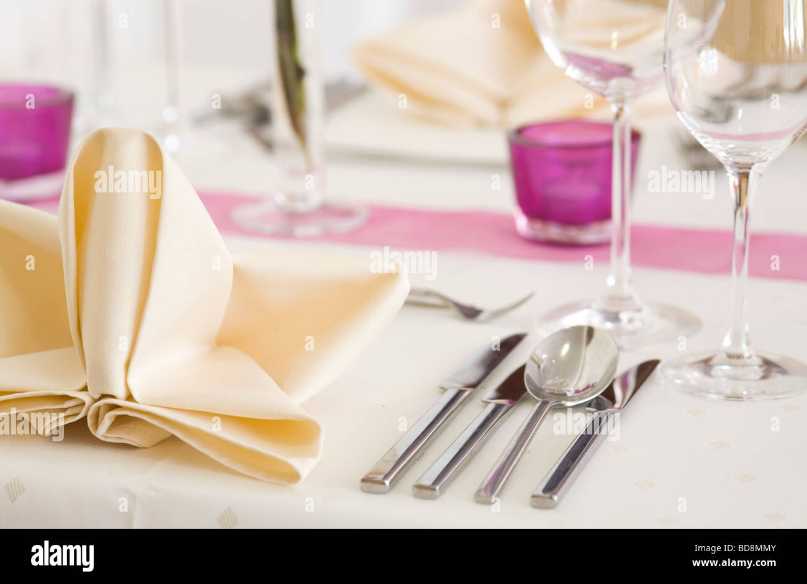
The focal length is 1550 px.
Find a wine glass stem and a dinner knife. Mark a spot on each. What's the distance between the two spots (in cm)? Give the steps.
Wine glass stem: at (621, 213), depth ≈ 77.1 cm
Dinner knife: at (437, 413), depth ≈ 61.9 cm
Difference in the image plane ≈ 13.0 cm
Depth difference = 77.1 − 61.9 = 15.2 cm
Straight-line distance = √(difference in the image plane² + depth difference²) = √(13.0² + 15.2²) = 20.0 cm
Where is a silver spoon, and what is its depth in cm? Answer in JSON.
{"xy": [554, 386], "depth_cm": 63.7}
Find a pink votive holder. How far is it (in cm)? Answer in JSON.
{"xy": [564, 180], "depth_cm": 87.1}
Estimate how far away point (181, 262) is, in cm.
62.0
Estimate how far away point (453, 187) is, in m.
1.031
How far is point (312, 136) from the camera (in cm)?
95.6
